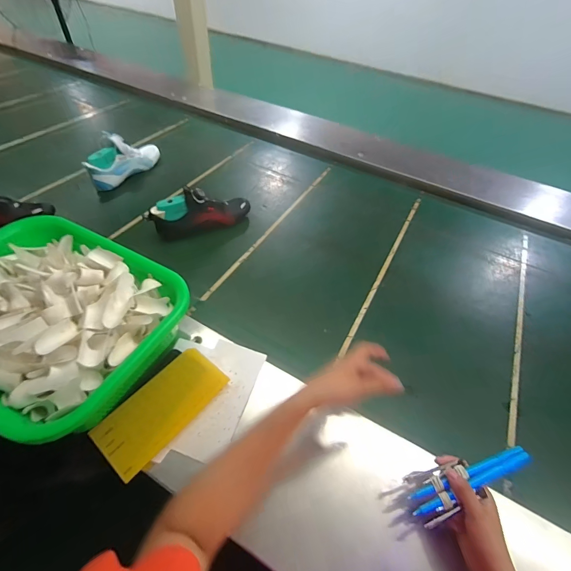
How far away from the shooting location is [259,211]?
88.6cm

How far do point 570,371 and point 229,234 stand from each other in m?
0.847

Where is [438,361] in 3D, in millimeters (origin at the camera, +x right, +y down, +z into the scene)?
(333, 165, 676)

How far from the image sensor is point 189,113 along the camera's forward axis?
123.7cm

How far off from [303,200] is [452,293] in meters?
0.479

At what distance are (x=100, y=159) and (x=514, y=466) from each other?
3.577 feet

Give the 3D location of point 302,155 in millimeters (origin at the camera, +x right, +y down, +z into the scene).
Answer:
(58, -450, 1081)

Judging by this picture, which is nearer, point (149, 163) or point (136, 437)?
point (136, 437)

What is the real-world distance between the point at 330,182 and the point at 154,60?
6.994 ft

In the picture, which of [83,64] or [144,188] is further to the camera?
[83,64]

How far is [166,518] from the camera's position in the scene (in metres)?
0.347

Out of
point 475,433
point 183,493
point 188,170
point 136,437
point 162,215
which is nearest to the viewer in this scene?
point 183,493

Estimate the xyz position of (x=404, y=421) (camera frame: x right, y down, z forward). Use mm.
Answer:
(274, 313, 716)

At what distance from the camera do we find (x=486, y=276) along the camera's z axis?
0.796m

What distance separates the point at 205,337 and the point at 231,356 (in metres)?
0.065

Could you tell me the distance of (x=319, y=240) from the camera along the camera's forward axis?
833mm

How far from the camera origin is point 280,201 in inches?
36.41

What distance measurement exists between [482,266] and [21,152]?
1552 mm

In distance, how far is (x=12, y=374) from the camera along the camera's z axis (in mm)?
405

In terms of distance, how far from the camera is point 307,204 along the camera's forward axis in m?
0.916

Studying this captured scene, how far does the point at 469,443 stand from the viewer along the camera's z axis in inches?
24.86

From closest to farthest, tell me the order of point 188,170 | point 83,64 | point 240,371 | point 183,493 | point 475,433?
point 183,493 < point 240,371 < point 475,433 < point 188,170 < point 83,64
